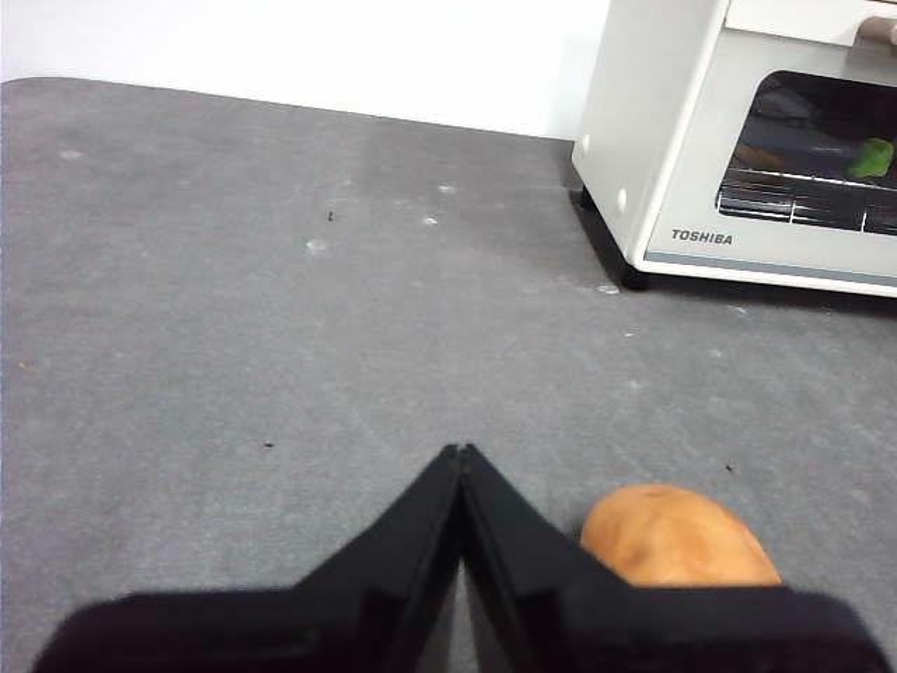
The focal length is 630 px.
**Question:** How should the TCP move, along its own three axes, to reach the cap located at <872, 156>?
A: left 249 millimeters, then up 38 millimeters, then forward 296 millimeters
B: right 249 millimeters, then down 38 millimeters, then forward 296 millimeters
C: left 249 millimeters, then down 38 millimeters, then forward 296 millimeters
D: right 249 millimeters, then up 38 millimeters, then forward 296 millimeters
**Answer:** D

